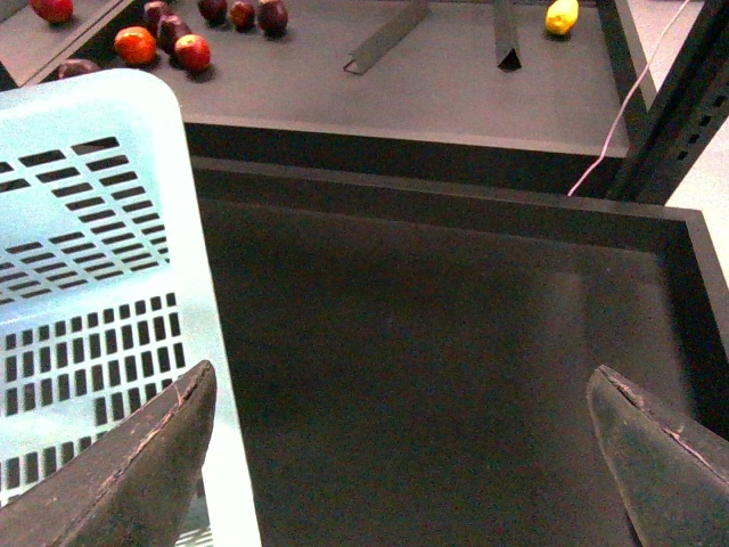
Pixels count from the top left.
Locate the yellow lemon with one point.
Answer:
(562, 17)
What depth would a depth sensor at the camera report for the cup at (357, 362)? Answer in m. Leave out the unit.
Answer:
Not in frame
At which pixel can you see a dark shelf, and how far away, in m?
Answer:
(432, 285), 0.645 meters
